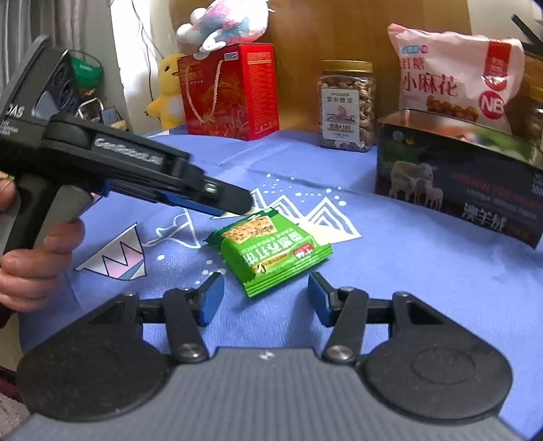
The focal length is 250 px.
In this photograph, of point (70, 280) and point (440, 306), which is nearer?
point (440, 306)

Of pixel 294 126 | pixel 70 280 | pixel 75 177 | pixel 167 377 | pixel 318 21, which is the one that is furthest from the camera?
pixel 294 126

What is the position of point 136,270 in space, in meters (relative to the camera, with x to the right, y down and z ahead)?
(-0.113, 0.045, 0.199)

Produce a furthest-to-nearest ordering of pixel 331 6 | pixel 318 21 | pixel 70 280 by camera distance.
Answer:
pixel 318 21 → pixel 331 6 → pixel 70 280

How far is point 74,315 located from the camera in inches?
6.11

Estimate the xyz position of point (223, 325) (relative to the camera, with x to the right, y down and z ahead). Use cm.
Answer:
(-2.7, 6.8, 15.0)

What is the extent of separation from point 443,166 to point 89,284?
0.35 meters

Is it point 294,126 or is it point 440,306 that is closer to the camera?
point 440,306

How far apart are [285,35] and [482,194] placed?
18.98 inches

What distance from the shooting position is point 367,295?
93 mm

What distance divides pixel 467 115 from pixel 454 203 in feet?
0.58

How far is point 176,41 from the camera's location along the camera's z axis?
61.0 centimetres

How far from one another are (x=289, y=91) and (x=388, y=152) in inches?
14.20

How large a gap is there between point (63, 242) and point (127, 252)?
0.10m

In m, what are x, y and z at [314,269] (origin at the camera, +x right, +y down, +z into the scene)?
(0.035, 0.036, 0.178)

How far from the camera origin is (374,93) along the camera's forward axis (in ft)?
1.20

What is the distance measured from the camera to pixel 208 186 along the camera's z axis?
14.0cm

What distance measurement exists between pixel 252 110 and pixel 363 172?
0.840 ft

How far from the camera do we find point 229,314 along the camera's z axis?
0.16 meters

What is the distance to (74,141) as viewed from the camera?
89 mm

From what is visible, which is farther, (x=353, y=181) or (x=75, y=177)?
(x=353, y=181)

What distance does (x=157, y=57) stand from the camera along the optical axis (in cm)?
69.3

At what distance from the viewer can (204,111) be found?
51.0 centimetres
